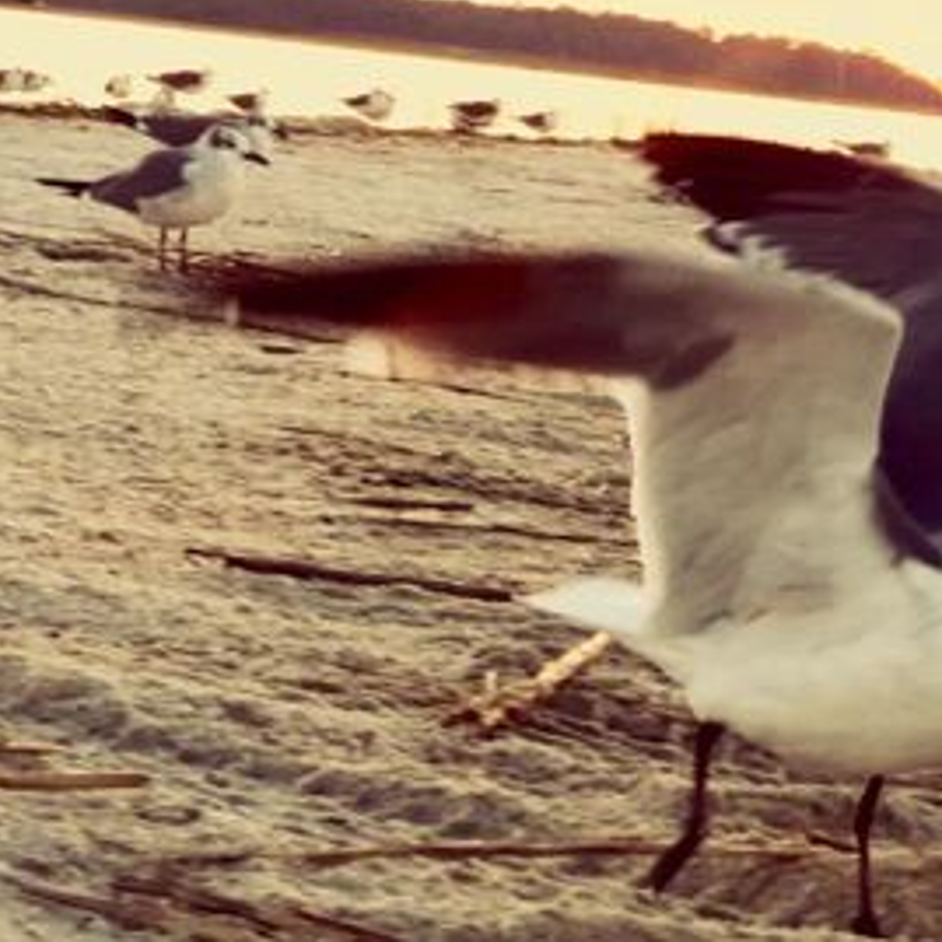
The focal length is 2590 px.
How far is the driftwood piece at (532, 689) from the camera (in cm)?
546.5
